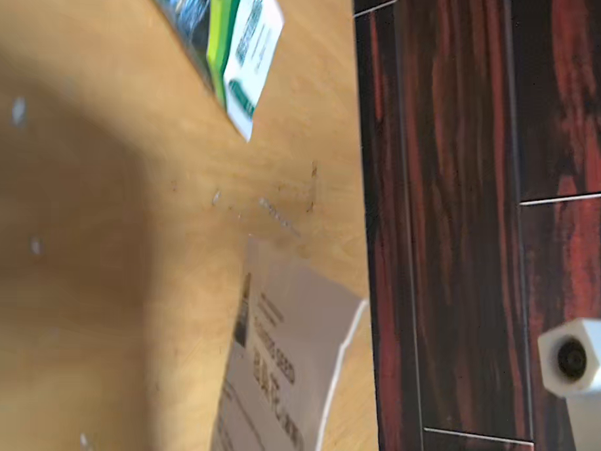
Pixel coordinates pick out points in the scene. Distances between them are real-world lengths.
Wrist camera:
A straight line from the spot at pixel column 7, row 77 to the spot at pixel column 425, row 6 would be 46.1 cm long.
The distance between the camera and the spot at pixel column 325, row 211 comes out to 38.5 cm.
The spot at pixel column 123, row 329 is at a depth of 18.5 cm.
When the spot at pixel column 145, row 188 and the spot at pixel column 7, row 77 are compared by distance to the camera, the closer is the spot at pixel column 7, row 77.
Going straight from the spot at pixel column 325, row 211 to the spot at pixel column 473, row 164 covers 19.1 cm.
From where the picture was taken, the spot at pixel column 425, row 6 is about 50.8 cm away.
From the lens, the spot at pixel column 478, row 431 is about 46.6 cm away.
Measured point to point, the spot at pixel column 123, row 329 and the spot at pixel column 478, row 431 are 42.1 cm apart.
